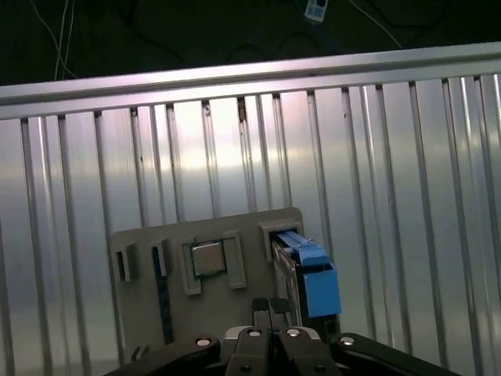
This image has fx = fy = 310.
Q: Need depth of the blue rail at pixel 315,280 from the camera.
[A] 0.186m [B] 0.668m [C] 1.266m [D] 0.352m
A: A
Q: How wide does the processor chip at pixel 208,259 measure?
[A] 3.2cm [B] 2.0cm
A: A
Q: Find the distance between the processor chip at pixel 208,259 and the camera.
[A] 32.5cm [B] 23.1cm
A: A
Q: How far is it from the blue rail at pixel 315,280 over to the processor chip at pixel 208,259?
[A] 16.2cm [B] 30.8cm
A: A
